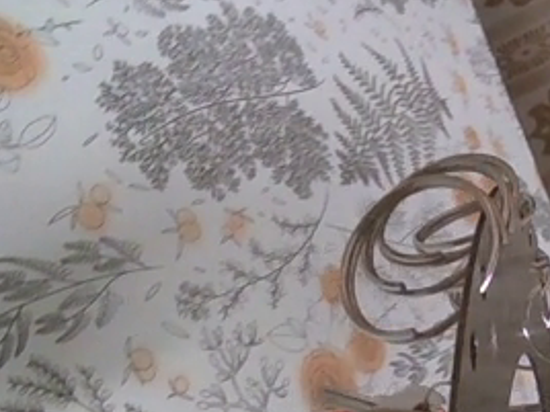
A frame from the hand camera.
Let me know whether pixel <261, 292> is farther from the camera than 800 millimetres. No.
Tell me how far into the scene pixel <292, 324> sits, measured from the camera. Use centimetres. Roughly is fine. 39 centimetres.
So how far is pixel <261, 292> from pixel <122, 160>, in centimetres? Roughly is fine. 9 centimetres.
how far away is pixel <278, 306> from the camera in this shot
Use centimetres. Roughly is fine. 39 centimetres.
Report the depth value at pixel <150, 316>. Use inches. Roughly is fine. 13 inches.
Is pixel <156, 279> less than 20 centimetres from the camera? No.
